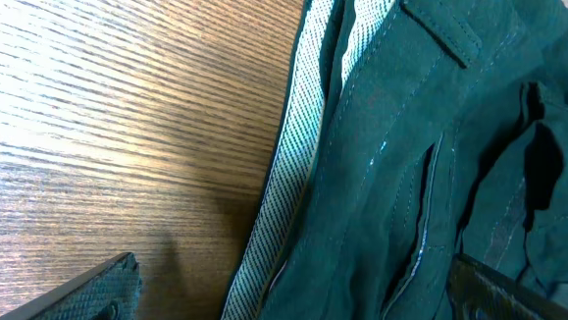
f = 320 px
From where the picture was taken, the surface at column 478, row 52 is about 16.1 cm away.
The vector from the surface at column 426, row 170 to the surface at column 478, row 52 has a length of 6.7 cm.
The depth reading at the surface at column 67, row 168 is 11.0 cm.
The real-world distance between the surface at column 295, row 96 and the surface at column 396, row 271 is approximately 11.7 cm.
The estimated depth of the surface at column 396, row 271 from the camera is 18.1 cm.
